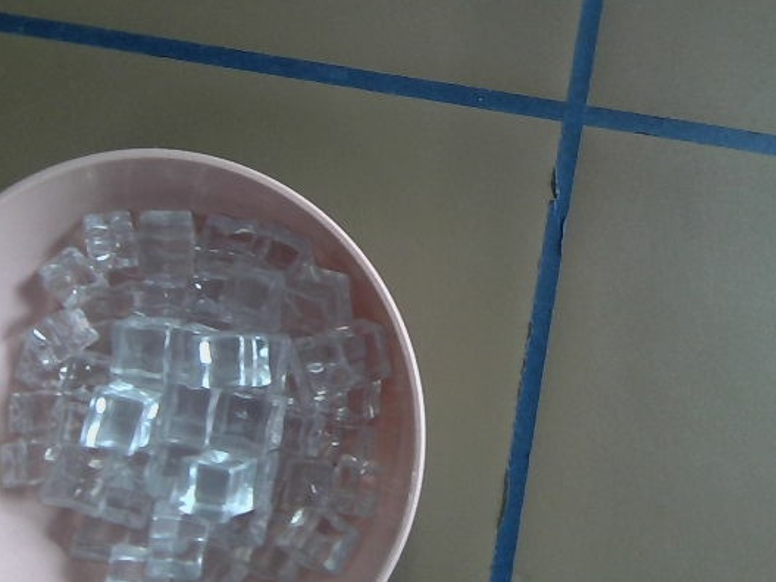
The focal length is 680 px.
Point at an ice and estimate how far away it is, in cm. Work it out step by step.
Position in the image: (68, 275)
Edges: (49, 292), (91, 262)
Apparent span = √((91 − 49)² + (292 − 262)²) = 52 px
Actual span ≈ 2.2 cm
Distance = focal length × actual span ÷ apparent span = 680 × 2.2 ÷ 52 = 28.8 cm
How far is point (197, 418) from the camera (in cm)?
28.2
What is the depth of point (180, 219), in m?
0.298
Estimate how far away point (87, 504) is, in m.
0.287
